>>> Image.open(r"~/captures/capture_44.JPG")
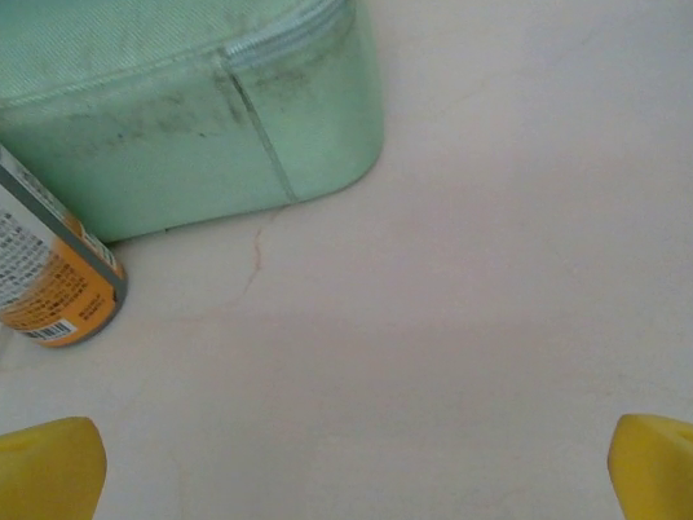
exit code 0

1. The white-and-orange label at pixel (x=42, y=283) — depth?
19.9 centimetres
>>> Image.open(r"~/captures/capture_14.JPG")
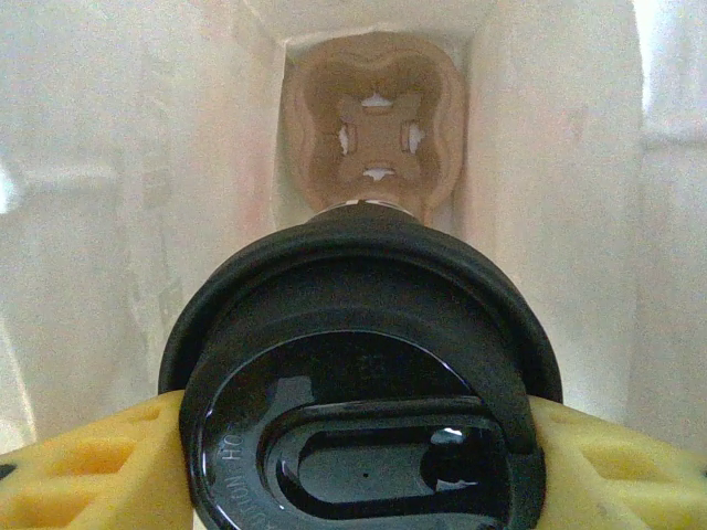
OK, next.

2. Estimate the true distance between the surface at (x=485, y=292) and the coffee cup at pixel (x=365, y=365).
2.8 centimetres
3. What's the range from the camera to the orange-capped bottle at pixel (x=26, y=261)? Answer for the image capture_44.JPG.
19.0 centimetres
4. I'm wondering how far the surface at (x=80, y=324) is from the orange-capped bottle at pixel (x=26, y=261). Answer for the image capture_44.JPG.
4.1 centimetres
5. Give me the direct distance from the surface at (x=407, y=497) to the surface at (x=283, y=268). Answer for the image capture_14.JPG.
4.9 centimetres
